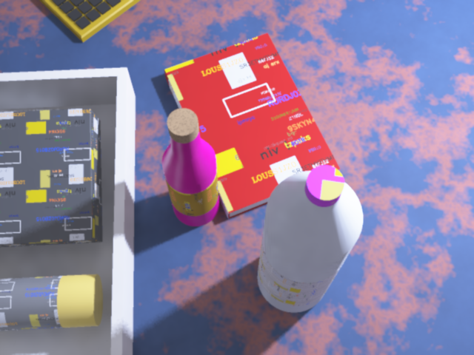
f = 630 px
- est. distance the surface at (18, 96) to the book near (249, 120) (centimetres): 31.1
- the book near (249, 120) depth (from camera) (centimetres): 84.6
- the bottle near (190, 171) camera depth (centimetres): 66.6
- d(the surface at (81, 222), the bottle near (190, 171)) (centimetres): 16.5
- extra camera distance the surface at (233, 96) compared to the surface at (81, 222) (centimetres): 11.9
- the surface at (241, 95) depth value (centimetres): 86.1
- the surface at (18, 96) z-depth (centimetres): 84.4
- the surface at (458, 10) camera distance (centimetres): 94.3
